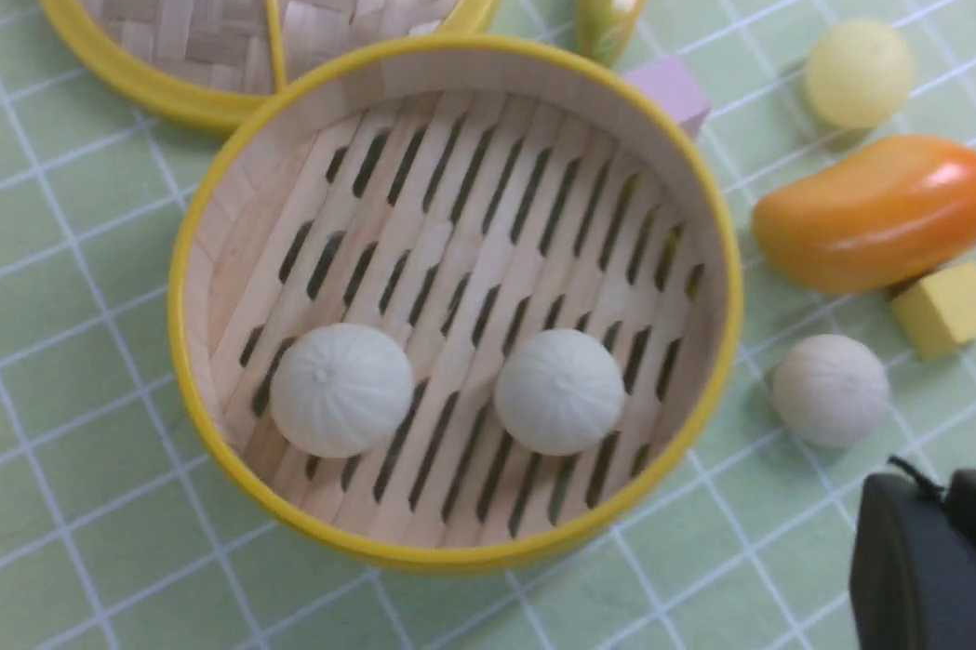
Looking at the picture, what's the actual width of the basket at <460, 200>? My estimate is 21.7 centimetres.
Report the depth value at the basket at <460, 200>. Its depth is about 38.4 centimetres.
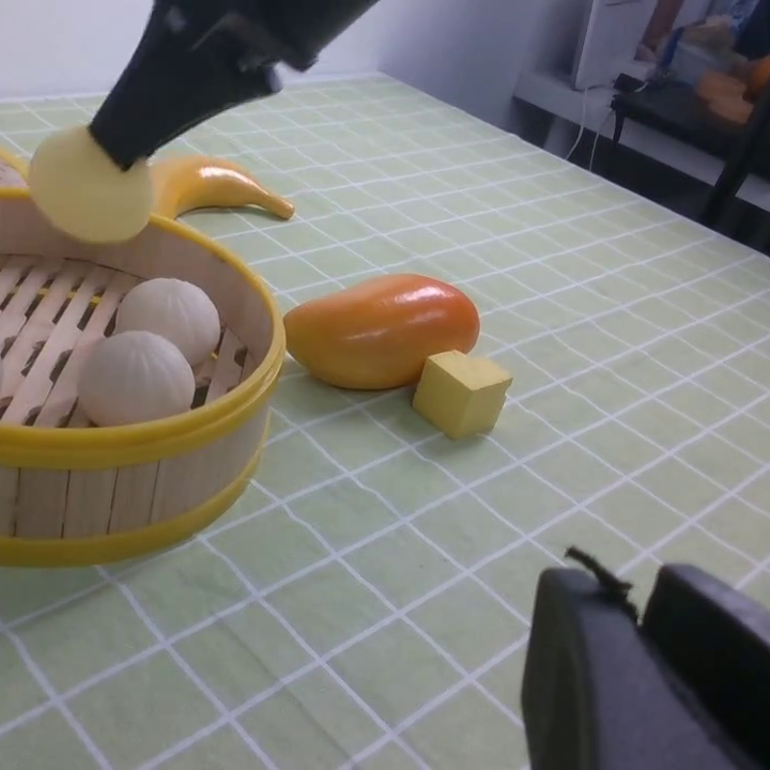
Looking at the picture, what's the actual width of the yellow bun at <94, 199>? My estimate is 3.8 centimetres.
Report the depth value at the basket at <27, 488>. Its depth is about 37.1 centimetres.
